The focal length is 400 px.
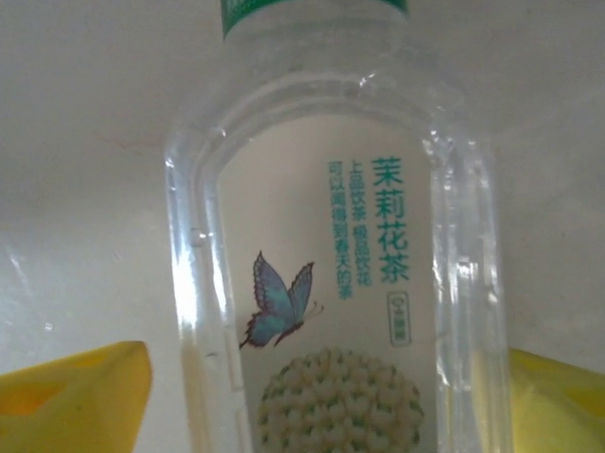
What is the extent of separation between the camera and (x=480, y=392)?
92mm

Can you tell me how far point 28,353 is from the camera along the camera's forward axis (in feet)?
0.47

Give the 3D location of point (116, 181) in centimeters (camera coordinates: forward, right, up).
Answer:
(12.6, -6.0, 1.4)

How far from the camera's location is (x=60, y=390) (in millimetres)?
69

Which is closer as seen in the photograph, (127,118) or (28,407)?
(28,407)

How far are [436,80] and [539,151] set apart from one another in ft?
0.11

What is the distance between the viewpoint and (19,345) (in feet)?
0.47

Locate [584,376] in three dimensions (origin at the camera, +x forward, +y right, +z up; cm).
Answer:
(7.4, 5.4, -2.9)

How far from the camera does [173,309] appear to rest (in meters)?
0.13

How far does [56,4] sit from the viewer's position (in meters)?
0.12

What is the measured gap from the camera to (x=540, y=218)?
10.5 cm

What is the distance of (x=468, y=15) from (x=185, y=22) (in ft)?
0.26

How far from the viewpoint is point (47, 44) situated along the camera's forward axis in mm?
124

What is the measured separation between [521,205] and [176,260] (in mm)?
103

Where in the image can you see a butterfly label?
(333, 313)

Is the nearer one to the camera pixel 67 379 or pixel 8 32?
pixel 67 379

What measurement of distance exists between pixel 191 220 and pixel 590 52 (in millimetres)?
118

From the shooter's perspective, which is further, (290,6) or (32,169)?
(32,169)
